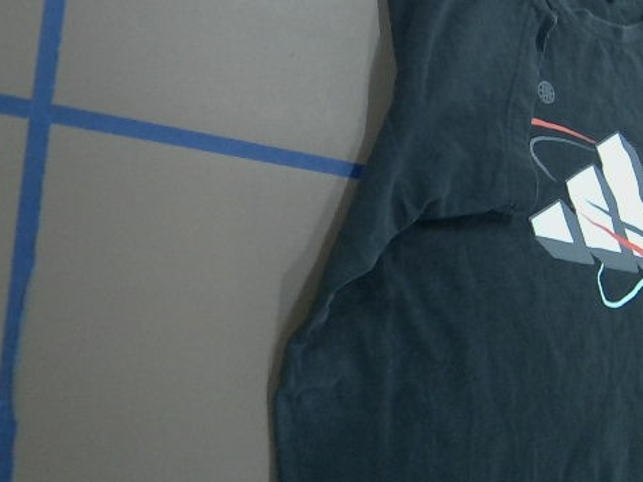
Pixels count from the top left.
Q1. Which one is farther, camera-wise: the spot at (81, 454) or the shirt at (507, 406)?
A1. The shirt at (507, 406)

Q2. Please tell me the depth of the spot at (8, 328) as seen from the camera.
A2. 277 millimetres

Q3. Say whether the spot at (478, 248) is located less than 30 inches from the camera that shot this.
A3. Yes

